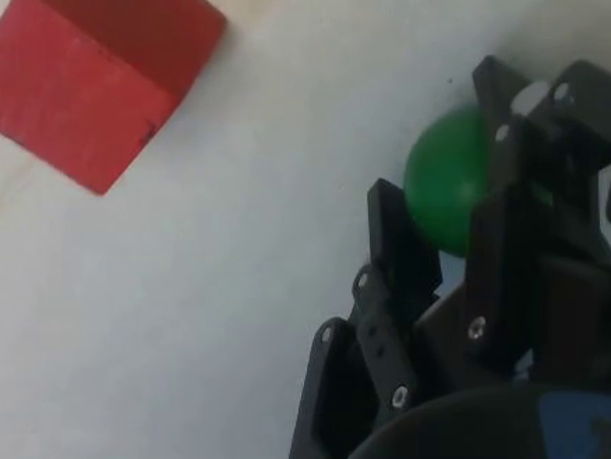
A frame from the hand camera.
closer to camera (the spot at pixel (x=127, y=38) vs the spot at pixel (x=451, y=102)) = The spot at pixel (x=127, y=38).
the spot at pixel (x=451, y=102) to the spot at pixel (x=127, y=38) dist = 10cm.
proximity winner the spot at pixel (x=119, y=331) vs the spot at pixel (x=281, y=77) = The spot at pixel (x=281, y=77).
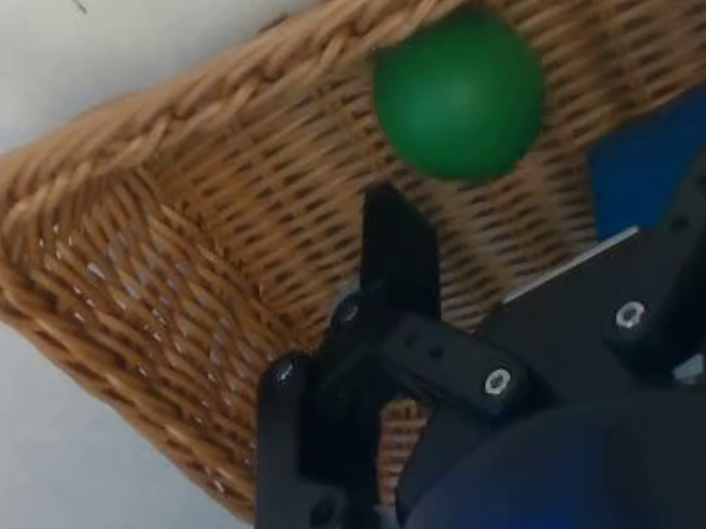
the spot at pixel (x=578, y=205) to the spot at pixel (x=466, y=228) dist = 3cm.
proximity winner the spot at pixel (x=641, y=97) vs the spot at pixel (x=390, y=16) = The spot at pixel (x=390, y=16).
